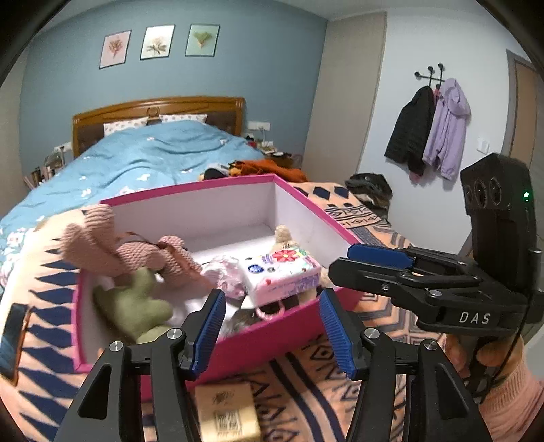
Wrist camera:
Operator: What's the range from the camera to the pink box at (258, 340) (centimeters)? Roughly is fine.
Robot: 14cm
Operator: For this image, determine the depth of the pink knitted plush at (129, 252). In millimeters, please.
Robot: 187mm
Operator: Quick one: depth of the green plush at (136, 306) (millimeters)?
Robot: 153mm
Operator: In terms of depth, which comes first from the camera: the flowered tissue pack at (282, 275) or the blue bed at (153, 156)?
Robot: the flowered tissue pack
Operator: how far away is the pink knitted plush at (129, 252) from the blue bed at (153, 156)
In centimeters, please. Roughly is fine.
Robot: 112cm
